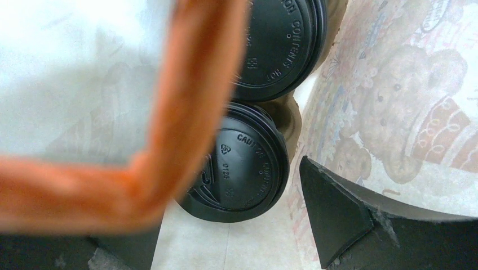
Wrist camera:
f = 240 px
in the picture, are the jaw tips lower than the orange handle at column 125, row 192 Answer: no
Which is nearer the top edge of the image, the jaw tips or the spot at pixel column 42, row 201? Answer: the jaw tips
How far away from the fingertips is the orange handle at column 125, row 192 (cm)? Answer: 7.1
